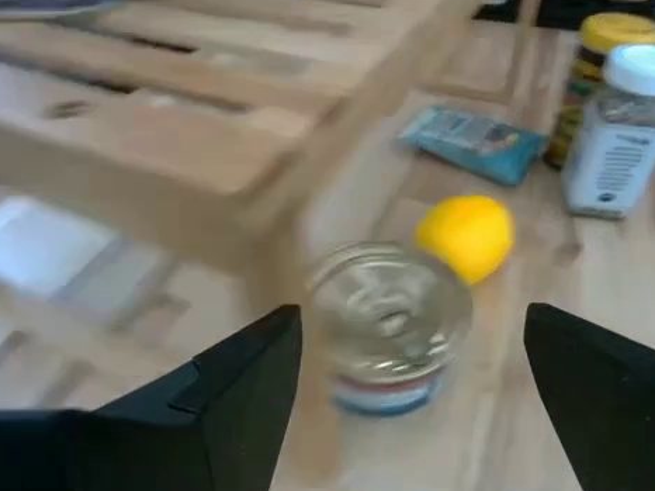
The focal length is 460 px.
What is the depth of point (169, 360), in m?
0.261
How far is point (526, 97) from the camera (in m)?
0.463
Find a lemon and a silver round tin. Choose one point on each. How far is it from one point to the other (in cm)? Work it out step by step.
Lemon: pixel (467, 235), depth ≈ 26.2 cm
Silver round tin: pixel (387, 324), depth ≈ 22.4 cm
Offset across the image ≈ 6.6 cm
Depth offset = 26.2 - 22.4 = 3.8 cm
Total distance = sqrt(offset across the image^2 + depth offset^2) = sqrt(6.6^2 + 3.8^2) = 7.6 cm
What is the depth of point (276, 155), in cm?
9.1
